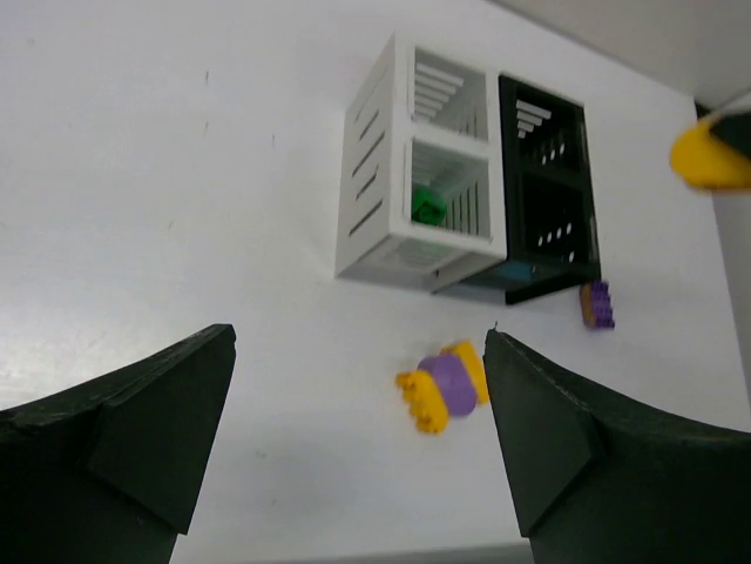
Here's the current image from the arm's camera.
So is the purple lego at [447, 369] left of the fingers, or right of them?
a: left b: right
b

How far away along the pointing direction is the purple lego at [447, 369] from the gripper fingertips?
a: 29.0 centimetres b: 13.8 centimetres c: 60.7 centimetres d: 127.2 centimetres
b

